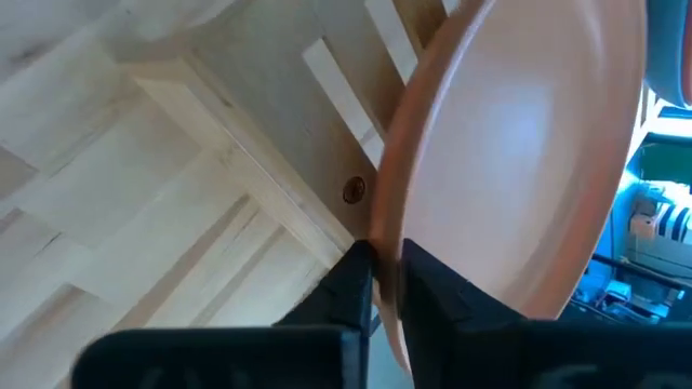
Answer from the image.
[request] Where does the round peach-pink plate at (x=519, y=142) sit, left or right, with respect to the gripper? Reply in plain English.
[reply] Relative to my fingers, the round peach-pink plate at (x=519, y=142) is on my right.
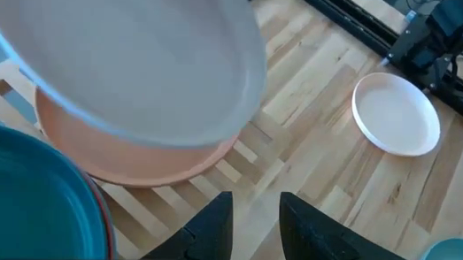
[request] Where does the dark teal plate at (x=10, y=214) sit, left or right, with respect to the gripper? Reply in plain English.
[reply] Relative to my fingers, the dark teal plate at (x=10, y=214) is on my left.
